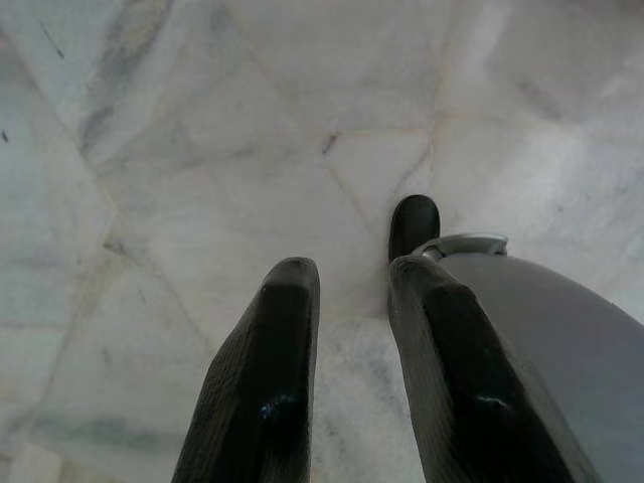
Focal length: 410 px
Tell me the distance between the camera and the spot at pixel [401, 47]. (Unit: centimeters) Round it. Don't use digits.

Sixty-one centimetres

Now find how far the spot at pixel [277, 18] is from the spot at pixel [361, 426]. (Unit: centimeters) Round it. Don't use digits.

Sixty-four centimetres

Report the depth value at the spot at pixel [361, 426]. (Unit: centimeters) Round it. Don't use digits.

Sixty-three centimetres

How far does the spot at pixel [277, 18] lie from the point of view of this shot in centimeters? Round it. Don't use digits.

Sixty-two centimetres

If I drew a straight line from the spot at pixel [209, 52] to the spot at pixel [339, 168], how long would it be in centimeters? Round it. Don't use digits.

Twenty-seven centimetres

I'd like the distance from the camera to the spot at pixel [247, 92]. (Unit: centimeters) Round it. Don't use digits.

Sixty-three centimetres

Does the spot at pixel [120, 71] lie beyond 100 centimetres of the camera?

No

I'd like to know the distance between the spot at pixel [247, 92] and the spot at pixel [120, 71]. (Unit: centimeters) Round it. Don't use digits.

Twenty-two centimetres

